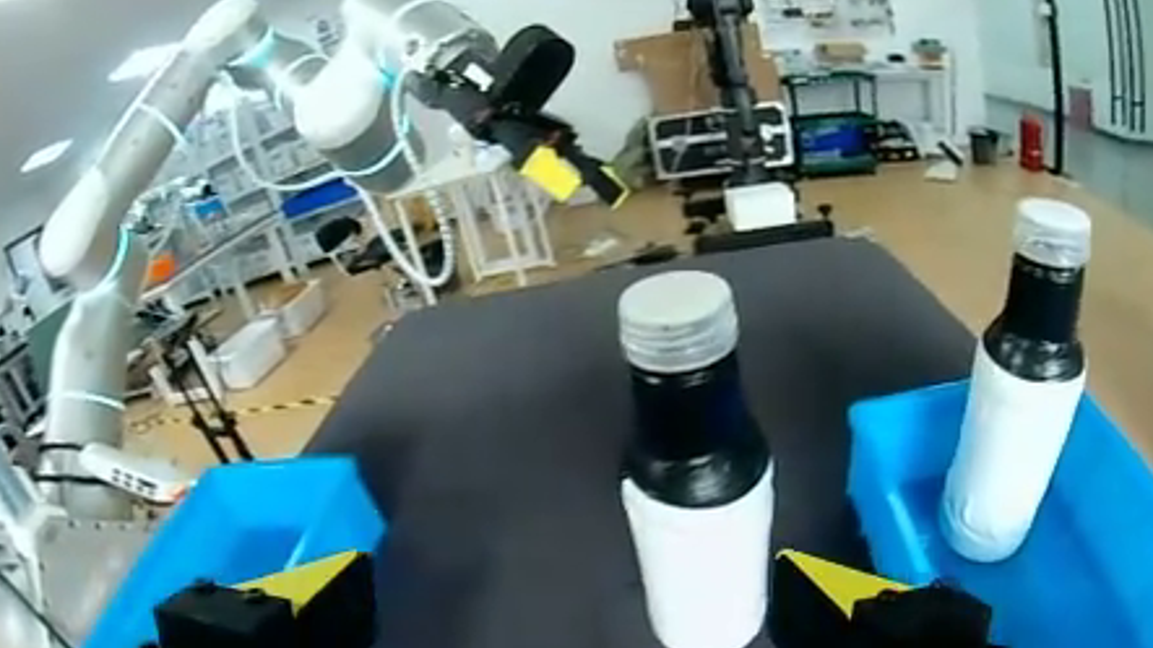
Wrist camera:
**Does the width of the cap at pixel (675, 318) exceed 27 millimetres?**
yes

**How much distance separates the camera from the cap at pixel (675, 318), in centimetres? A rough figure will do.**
Looks like 17 centimetres.

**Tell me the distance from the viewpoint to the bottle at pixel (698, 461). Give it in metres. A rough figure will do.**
Looks like 0.20 metres.

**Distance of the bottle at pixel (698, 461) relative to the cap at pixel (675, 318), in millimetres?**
56 millimetres or so.

